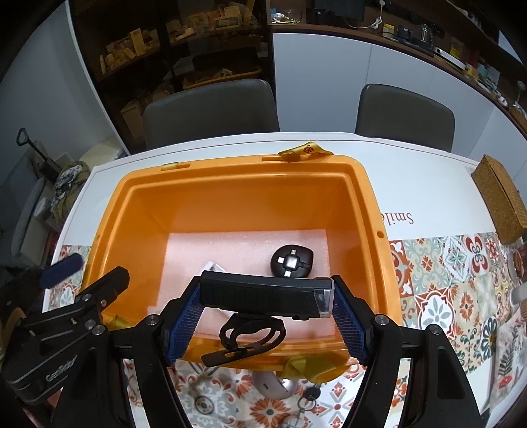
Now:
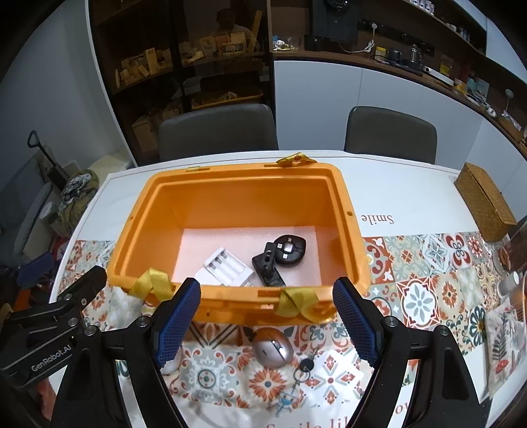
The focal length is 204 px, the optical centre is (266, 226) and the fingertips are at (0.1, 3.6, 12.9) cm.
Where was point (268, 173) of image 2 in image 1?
[268, 169]
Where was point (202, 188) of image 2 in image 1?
[183, 188]
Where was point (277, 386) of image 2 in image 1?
[280, 414]
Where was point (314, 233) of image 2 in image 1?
[324, 238]
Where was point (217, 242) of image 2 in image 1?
[208, 250]
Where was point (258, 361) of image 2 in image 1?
[259, 392]
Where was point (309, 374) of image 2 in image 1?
[315, 402]
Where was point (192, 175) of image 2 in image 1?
[169, 174]
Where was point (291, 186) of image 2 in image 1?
[298, 184]
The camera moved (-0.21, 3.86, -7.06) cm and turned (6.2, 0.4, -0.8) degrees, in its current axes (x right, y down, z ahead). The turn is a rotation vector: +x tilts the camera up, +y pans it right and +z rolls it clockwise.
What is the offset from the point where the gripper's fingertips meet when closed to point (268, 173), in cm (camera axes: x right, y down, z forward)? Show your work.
Same point in image 1: (268, 169)
Lens distortion: small
Corrected for the turn = (268, 169) rotated by (-6.2, -0.4, 0.8) degrees = (267, 192)
Shift in y = 192 − 173 = 19 px
Pixels from centre = 192 − 226 = -34 px
Depth = (focal length × move down − pixels from centre × move ahead) / shift = (204 × 3.86 − (-34) × (-7.06)) / 19 = (787.44 − 240.04) / 19 = 547.4 / 19 = 28.8 cm
Right of the camera ≈ 0.3 cm
Down from the camera ≈ -7.8 cm
Offset = (right, down, depth) − fingertips = (0.3, -7.8, 28.8) − (0.1, 3.6, 12.9) = (0.2, -11.4, 15.9) cm
Between the fingers? no
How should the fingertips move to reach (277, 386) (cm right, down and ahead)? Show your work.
Same point in image 1: (280, 414)
Lens distortion: too large to triangulate
Depth ≈ 22.6 cm
Right of the camera ≈ 1.6 cm
Down from the camera ≈ 22.9 cm
Offset = (right, down, depth) − fingertips = (1.6, 22.9, 22.6) − (0.1, 3.6, 12.9) = (1.5, 19.3, 9.7) cm
Between the fingers? no
